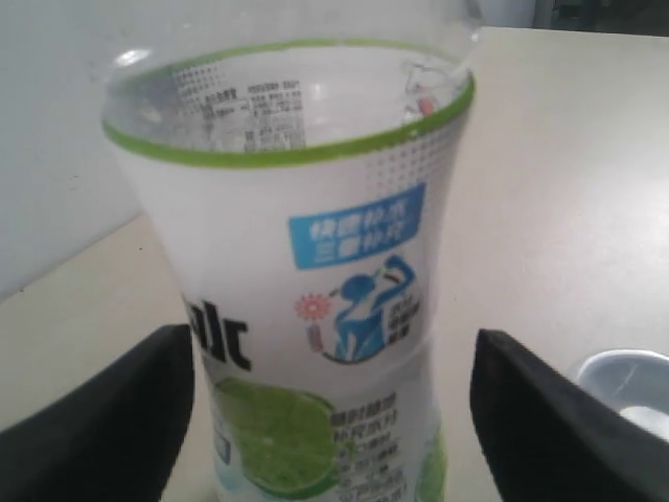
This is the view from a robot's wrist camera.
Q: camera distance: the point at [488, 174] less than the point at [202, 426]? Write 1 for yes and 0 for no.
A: 0
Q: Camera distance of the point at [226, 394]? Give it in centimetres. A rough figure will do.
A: About 12 centimeters.
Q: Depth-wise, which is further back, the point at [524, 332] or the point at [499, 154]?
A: It's the point at [499, 154].
